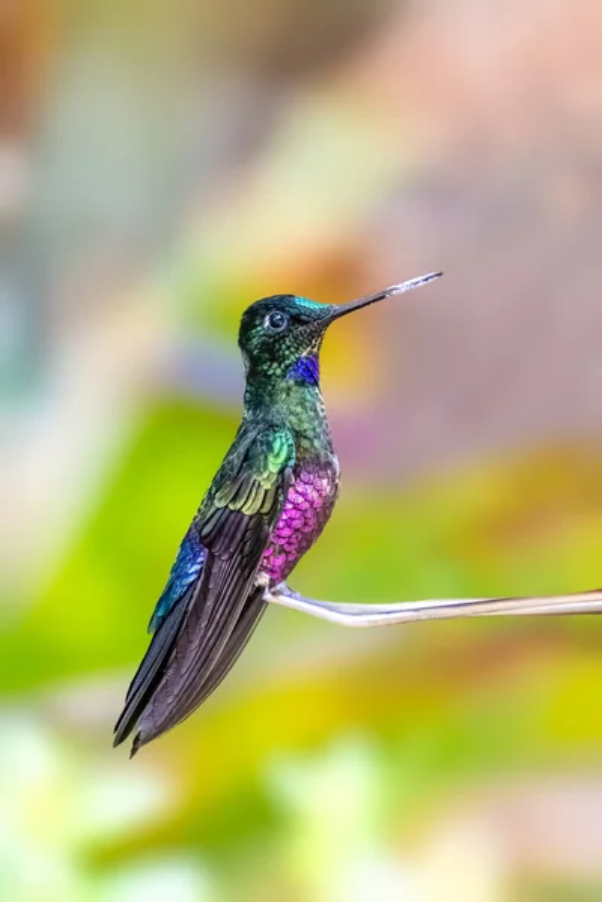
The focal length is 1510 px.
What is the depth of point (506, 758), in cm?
37.0
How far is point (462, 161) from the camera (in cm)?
37.6
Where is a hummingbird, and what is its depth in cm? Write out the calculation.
Location: (246, 511)
Edge pixels: (133, 750), (331, 304)
Apparent size = sqrt((331 - 133)^2 + (750 - 304)^2) = 488 px
Physical size: about 10.8 cm
Depth = focal length * physical size / apparent size = 1510 * 10.8 / 488 = 33.4 cm
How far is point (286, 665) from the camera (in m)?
0.371
